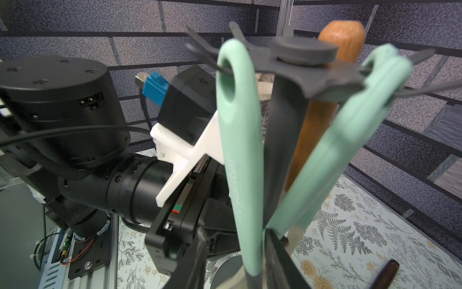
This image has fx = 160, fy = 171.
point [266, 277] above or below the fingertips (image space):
below
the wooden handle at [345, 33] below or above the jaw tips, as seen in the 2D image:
above
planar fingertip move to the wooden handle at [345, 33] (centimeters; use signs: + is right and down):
+5.4, -9.8
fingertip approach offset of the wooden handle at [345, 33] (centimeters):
3.1
